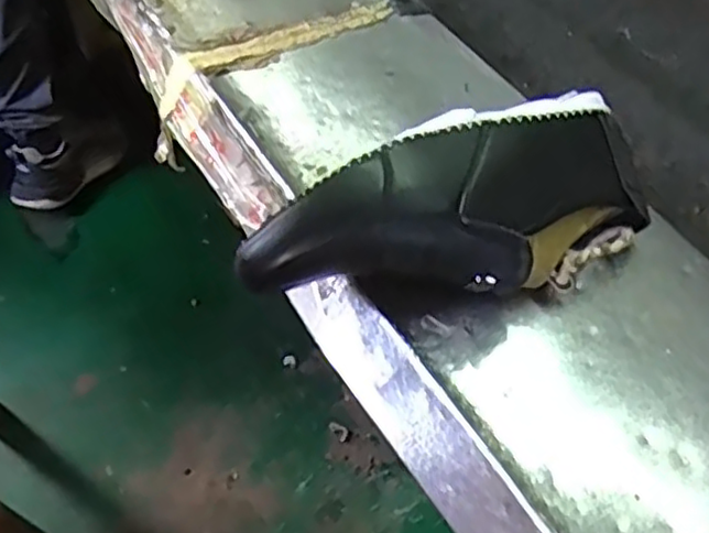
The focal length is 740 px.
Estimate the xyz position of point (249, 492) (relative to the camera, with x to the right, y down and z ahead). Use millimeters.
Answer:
(-154, 331, 1087)

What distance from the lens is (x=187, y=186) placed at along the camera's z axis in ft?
4.635

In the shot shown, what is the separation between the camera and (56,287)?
1.296m

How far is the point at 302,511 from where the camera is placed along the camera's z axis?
1.076 metres

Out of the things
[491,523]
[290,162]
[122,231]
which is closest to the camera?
[491,523]

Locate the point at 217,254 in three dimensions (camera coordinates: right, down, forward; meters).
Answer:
(-0.251, -0.021, 1.361)

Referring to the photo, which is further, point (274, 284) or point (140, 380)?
point (140, 380)

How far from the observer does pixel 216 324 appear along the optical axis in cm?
127.1

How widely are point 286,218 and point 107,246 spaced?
1.070 m

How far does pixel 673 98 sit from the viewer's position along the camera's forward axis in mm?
694

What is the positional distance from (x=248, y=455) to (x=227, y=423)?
0.212 ft

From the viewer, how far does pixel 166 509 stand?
105.9cm

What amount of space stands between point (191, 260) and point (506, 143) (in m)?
1.007

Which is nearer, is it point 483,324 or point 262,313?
point 483,324

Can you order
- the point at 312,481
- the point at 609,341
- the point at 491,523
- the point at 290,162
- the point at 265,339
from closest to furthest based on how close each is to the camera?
the point at 491,523, the point at 609,341, the point at 290,162, the point at 312,481, the point at 265,339

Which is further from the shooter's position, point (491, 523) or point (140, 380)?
point (140, 380)

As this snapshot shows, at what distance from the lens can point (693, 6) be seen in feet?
2.681

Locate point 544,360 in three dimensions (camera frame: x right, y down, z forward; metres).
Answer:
(0.112, 0.055, 0.437)

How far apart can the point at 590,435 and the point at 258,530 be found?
75.6 centimetres

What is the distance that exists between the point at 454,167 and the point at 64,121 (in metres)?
1.100

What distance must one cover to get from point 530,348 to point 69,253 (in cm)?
111.0

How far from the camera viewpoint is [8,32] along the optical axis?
1159 mm

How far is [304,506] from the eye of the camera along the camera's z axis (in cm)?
108.1
